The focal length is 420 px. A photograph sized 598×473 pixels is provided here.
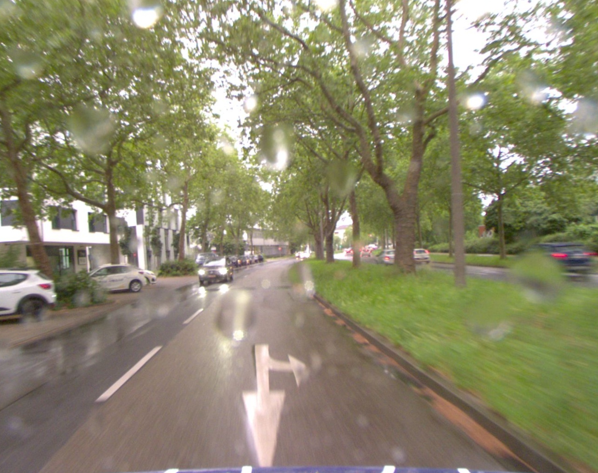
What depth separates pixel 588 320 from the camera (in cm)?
614

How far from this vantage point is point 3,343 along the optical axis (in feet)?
28.9

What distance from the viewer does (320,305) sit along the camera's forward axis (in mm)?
12930

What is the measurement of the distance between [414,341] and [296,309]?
261 inches

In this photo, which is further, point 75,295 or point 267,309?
point 75,295

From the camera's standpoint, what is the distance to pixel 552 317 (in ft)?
24.0

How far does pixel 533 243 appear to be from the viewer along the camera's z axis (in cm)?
4205

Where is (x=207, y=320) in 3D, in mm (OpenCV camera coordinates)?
(-2486, 2217, 10846)

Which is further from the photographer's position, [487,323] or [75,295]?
[75,295]

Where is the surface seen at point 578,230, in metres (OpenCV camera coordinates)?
(22.26, -0.35, 37.50)

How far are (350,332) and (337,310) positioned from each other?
206cm

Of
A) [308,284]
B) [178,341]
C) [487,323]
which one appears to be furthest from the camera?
[308,284]

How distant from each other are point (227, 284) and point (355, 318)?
1609cm

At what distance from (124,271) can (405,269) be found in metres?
14.0

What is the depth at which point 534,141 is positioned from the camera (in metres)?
23.3

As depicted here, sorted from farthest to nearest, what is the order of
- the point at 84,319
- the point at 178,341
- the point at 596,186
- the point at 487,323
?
the point at 596,186 > the point at 84,319 > the point at 178,341 > the point at 487,323

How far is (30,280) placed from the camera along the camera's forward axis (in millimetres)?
11146

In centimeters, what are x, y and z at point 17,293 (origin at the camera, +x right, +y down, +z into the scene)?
(-788, 158, 1077)

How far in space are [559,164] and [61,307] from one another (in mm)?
28409

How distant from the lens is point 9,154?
12.9m

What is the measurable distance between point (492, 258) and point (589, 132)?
440 inches

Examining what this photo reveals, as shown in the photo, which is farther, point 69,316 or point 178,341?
point 69,316

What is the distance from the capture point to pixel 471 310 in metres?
8.67
